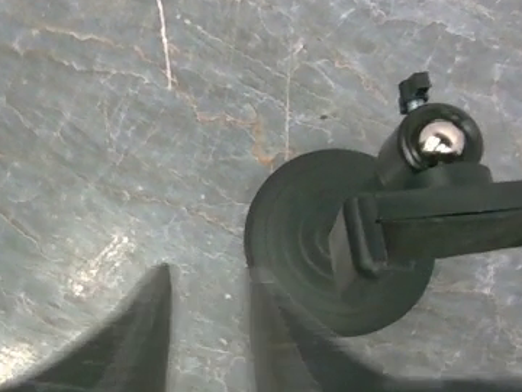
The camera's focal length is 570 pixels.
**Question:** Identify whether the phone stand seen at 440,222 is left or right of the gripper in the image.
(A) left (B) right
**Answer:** (B) right

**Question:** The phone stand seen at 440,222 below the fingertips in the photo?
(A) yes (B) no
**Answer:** (B) no

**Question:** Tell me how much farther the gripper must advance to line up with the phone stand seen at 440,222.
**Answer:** 1.5 centimeters

